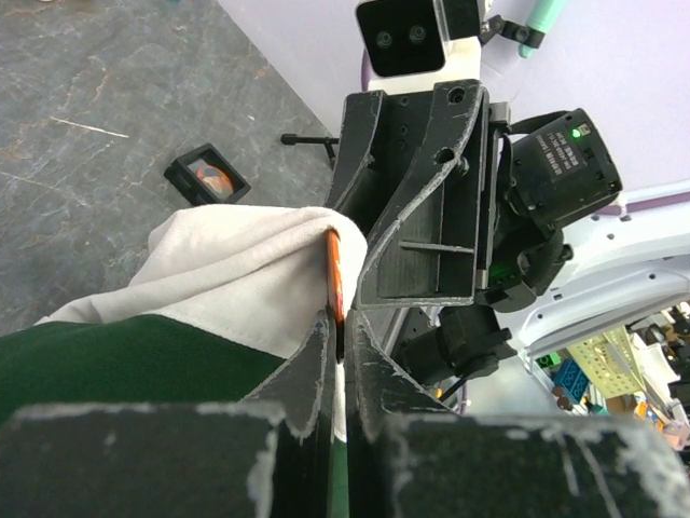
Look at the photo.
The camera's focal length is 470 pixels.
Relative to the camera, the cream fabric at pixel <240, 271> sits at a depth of 15.7 cm.
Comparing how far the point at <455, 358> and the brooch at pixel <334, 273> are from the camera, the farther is the point at <455, 358>.
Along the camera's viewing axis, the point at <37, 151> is 39.5 cm out.
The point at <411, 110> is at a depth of 23.1 cm.
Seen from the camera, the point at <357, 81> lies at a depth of 75.0 cm.
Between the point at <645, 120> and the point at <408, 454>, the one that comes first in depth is the point at <408, 454>.
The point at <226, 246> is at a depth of 16.4 cm.
